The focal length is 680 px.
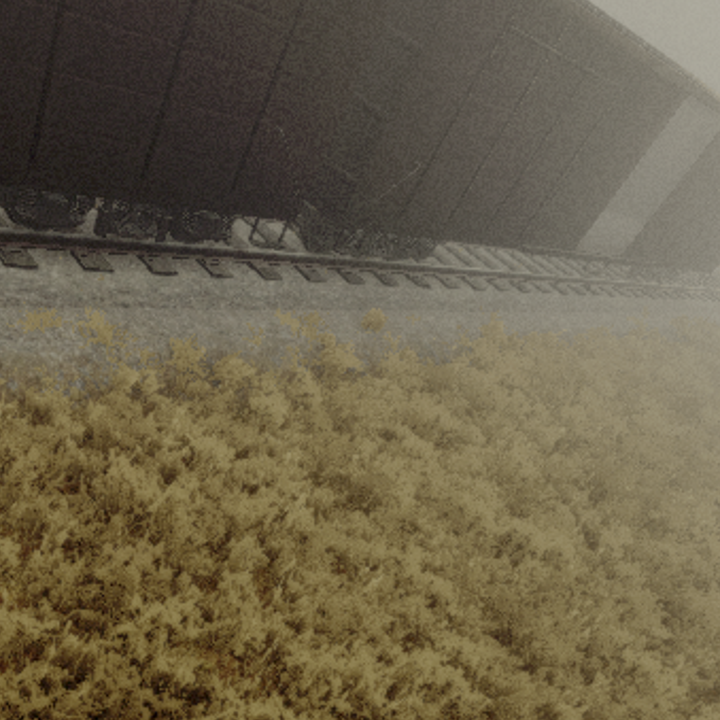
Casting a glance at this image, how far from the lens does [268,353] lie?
9.54 m

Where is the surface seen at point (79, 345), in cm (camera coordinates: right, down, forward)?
(-317, -17, 740)

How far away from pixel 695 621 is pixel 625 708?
2.79m

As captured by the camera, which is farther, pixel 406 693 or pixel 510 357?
pixel 510 357

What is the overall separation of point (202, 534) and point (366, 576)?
1.93 meters

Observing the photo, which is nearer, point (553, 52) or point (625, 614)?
point (625, 614)

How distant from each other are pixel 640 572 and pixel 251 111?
7.54 m

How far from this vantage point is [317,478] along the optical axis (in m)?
8.29

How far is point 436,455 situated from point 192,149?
487cm

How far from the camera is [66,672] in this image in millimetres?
4350

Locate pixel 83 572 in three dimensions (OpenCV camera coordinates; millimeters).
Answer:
(-2246, 1721, 5066)

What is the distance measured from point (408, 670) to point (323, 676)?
2.75ft

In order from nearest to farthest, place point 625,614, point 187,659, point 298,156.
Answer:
point 187,659 → point 625,614 → point 298,156

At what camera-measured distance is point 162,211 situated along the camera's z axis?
889 cm

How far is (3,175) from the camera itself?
6.70 metres

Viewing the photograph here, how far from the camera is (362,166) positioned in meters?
10.5

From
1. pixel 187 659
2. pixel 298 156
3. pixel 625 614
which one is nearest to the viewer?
pixel 187 659

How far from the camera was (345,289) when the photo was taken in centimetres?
1221

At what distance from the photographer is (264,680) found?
5526 millimetres

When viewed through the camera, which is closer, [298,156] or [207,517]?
[207,517]

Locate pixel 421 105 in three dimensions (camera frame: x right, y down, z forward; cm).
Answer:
(73, -340, 1041)

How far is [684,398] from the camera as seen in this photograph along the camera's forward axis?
16.7m

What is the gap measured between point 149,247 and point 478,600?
6348 millimetres
